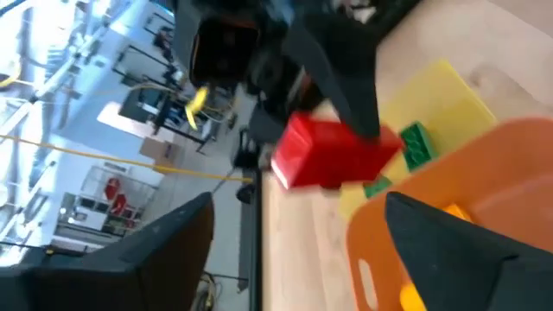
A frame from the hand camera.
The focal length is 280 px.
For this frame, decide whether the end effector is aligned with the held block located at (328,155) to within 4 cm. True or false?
true
